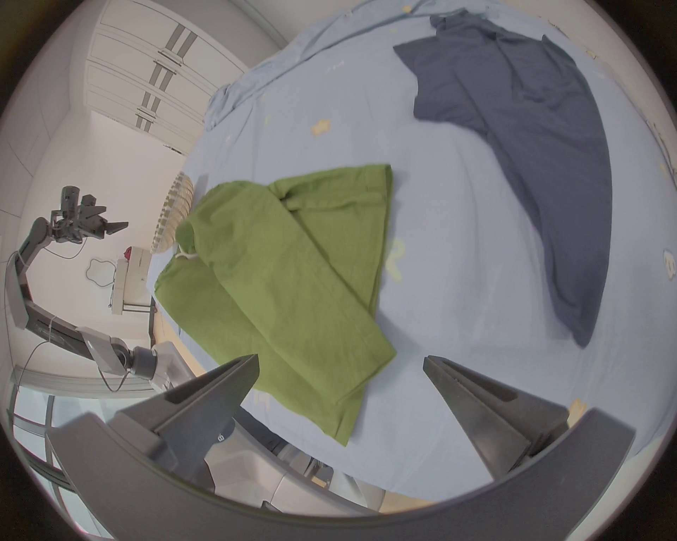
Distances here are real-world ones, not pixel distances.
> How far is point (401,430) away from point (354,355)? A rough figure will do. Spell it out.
three inches
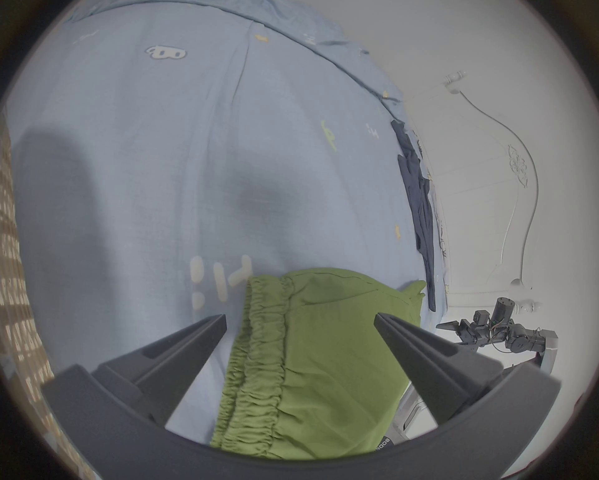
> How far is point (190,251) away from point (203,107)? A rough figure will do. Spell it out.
five inches
